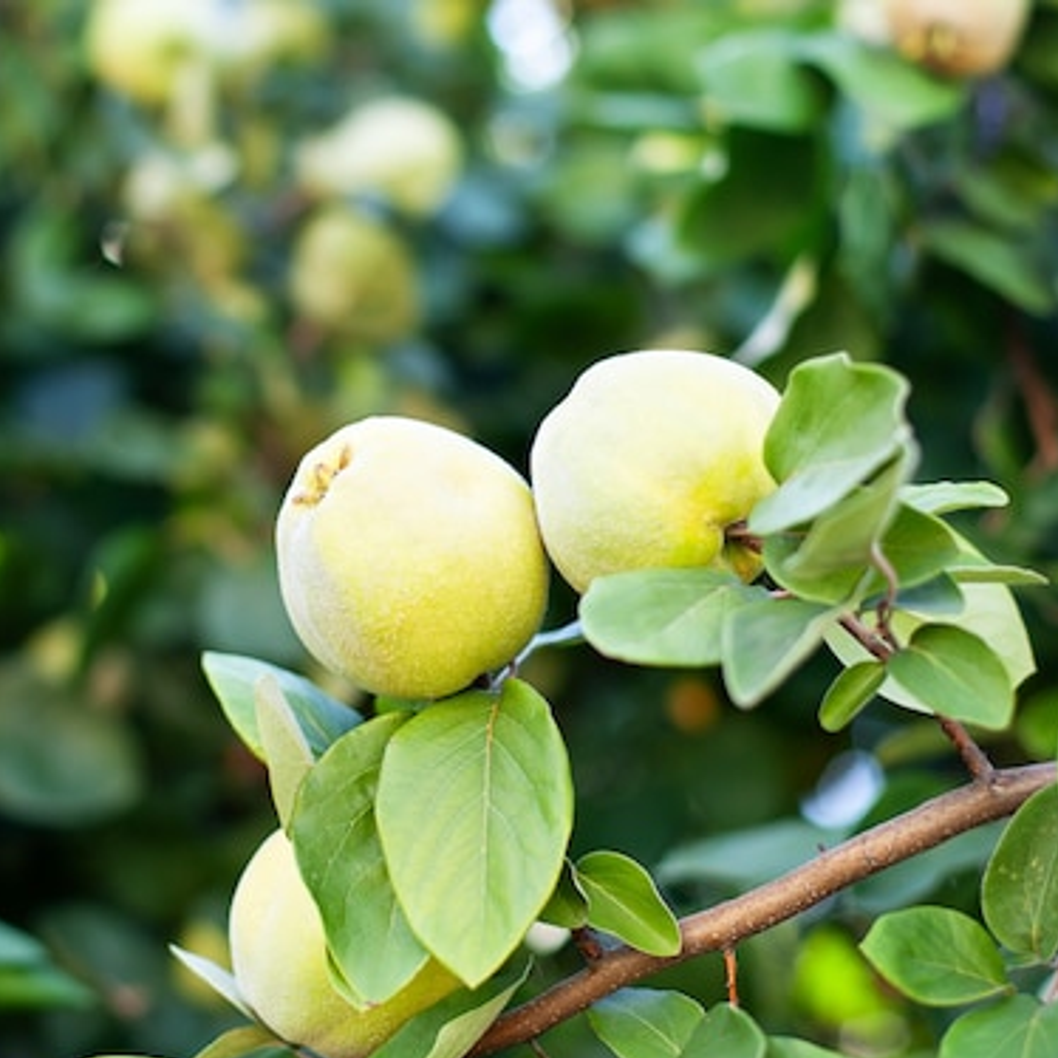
- How far is the green leaf at (476, 821) from where the picture was taken? Reply in plain English.
- The distance between the lens and the green leaf at (476, 821) is 727 mm.
- From the camera, how far is the small unripe fruit at (411, 558)? Reply in plain English.
- The small unripe fruit at (411, 558) has a depth from the camera of 736 mm.
- How wide must the gripper open to fit around the small unripe fruit at (411, 558)? Reply in plain English.
- The real width of the small unripe fruit at (411, 558) is roughly 71 mm.
- Okay, and how long is the green leaf at (476, 821)? Reply in plain English.
- At full length, the green leaf at (476, 821) measures close to 72 mm.
